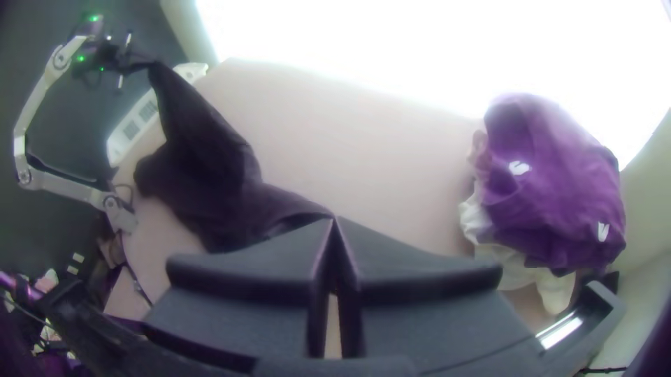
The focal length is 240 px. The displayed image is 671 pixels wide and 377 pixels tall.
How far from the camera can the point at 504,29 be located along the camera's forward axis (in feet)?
1.291

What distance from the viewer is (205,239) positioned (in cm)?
39.1

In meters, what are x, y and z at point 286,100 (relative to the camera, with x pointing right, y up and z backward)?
(-0.129, 0.156, -0.610)

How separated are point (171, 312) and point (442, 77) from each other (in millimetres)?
693

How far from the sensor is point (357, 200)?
1.382ft

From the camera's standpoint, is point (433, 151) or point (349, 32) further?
point (349, 32)

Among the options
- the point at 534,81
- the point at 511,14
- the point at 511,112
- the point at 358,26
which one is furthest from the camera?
the point at 358,26

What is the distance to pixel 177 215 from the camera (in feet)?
1.447

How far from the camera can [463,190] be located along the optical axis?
399 millimetres

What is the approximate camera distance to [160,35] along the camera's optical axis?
1.227m

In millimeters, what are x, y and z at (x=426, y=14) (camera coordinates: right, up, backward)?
(224, 364, -488)

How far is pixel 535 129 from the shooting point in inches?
10.29

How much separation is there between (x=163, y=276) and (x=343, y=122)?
0.537 meters

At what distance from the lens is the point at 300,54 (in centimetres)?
74.5

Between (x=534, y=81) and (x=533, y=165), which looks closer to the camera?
(x=533, y=165)

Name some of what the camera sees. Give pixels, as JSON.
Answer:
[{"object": "basket", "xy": [126, 143]}]

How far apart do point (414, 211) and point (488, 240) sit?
14.8 centimetres

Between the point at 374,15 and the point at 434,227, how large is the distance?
1.815ft
